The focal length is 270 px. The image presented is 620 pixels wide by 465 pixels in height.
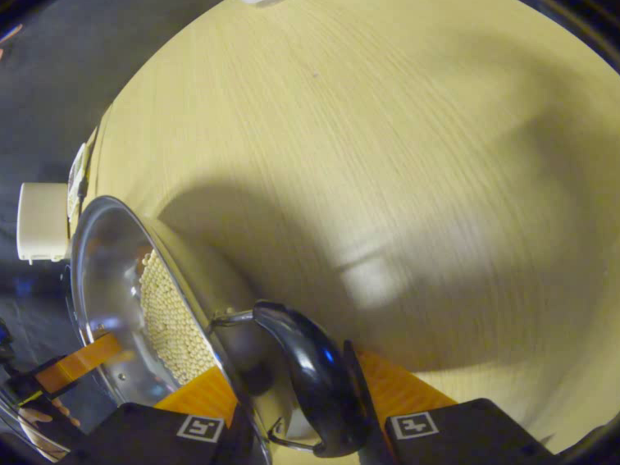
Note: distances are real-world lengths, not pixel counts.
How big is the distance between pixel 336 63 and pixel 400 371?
21.6 cm

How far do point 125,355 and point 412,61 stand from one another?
0.415m

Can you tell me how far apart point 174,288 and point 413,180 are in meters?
0.212

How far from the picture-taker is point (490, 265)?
0.111m

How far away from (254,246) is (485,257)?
0.144 meters

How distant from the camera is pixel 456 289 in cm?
11.9

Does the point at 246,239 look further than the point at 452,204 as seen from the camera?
Yes

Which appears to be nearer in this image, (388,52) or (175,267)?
(175,267)

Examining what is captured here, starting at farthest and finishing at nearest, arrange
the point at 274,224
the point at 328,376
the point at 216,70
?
the point at 216,70
the point at 274,224
the point at 328,376

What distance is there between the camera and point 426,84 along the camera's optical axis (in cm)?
12.5

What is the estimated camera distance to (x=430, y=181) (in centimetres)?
12.7

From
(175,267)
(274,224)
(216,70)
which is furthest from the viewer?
(216,70)

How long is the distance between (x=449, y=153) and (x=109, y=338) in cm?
36.6

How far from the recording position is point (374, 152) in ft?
0.465

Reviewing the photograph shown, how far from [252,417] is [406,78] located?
0.701 feet

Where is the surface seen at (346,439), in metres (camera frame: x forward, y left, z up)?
(0.067, -0.014, -0.085)

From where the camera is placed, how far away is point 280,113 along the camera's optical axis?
0.172 meters

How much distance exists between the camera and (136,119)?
11.51 inches

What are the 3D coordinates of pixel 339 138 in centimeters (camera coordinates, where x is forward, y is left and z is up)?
(15.1, -1.9, 6.6)

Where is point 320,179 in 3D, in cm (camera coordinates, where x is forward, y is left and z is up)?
(15.7, -0.6, 3.7)

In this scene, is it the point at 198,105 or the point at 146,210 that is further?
the point at 146,210

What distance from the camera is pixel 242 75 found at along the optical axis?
0.635 feet

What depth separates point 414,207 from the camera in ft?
0.432
